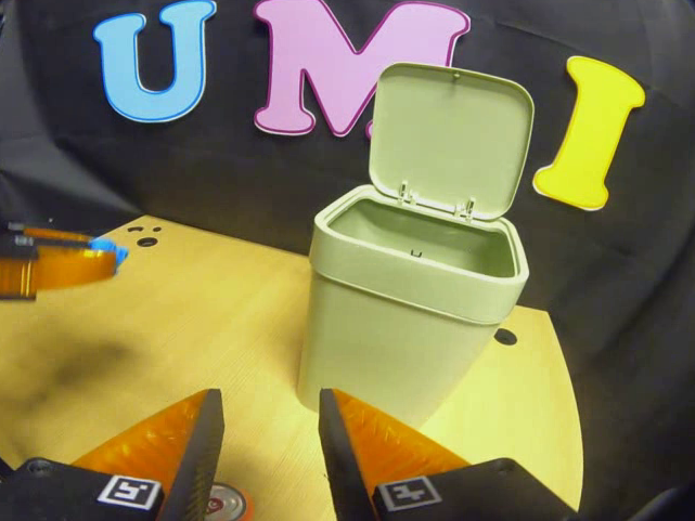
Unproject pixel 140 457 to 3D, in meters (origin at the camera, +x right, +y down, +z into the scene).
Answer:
(-0.062, 0.075, 0.080)

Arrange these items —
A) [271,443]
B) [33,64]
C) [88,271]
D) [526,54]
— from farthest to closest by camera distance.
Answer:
[33,64] > [526,54] > [271,443] > [88,271]

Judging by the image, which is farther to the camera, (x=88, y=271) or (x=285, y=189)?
(x=285, y=189)

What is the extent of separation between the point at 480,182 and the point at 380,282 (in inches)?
8.52

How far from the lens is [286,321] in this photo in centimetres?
56.6

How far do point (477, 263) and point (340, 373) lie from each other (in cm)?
23.8

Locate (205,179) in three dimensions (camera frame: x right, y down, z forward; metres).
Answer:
(-0.308, -0.205, 0.698)

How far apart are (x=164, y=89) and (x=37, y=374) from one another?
2.082ft

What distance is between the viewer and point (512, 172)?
0.375 m

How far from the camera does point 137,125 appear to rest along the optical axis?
62.0 cm

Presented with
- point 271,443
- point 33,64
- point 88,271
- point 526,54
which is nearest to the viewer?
point 88,271

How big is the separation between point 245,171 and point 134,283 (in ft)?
1.119

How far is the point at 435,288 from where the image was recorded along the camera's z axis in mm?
269

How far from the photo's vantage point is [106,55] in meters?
0.478

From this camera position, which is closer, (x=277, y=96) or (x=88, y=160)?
(x=277, y=96)

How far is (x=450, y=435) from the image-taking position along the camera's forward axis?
394mm

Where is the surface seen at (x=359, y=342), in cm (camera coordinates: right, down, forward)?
(1.3, 8.8, 32.1)

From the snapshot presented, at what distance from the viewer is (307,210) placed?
0.689 meters

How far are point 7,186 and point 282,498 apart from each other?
1.046 metres

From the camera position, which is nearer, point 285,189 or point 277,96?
point 277,96

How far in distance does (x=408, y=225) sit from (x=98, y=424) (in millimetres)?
492

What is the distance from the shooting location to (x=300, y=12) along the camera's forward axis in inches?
16.61

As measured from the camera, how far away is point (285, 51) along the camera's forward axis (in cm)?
47.2
